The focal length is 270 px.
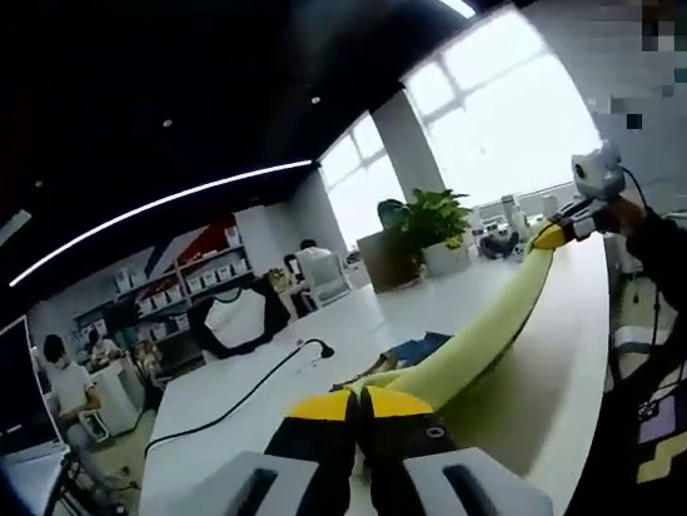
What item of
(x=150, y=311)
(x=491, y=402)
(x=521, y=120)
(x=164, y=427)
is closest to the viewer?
(x=491, y=402)

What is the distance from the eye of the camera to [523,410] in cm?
21.1

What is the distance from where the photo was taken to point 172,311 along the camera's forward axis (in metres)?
4.159

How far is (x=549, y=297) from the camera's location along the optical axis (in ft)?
1.406

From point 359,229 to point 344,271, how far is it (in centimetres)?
130.3

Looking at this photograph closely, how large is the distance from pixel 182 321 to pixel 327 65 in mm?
4690

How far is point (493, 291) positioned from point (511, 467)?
1.773 ft

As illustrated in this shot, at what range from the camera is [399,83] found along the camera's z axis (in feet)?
8.455

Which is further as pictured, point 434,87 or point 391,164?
point 391,164

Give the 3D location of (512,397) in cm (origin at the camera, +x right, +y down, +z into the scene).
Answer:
(20.7, 17.1, 24.1)

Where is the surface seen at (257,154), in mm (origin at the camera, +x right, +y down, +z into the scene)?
(-1314, -1557, 3605)

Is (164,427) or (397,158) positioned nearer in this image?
(164,427)

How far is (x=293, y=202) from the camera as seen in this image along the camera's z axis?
5844 millimetres

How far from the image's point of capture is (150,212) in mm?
3732

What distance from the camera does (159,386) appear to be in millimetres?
2909

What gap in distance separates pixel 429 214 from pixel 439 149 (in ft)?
6.561

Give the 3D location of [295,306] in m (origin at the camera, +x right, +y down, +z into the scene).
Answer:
(-0.637, 0.634, 3.421)

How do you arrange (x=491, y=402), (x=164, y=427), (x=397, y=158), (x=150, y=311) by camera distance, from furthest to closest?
(x=150, y=311)
(x=397, y=158)
(x=164, y=427)
(x=491, y=402)

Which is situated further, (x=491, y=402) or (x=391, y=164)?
(x=391, y=164)

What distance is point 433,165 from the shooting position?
8.794ft

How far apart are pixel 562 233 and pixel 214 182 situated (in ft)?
13.085

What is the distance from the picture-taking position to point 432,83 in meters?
2.298

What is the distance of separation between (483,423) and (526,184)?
245.7 centimetres
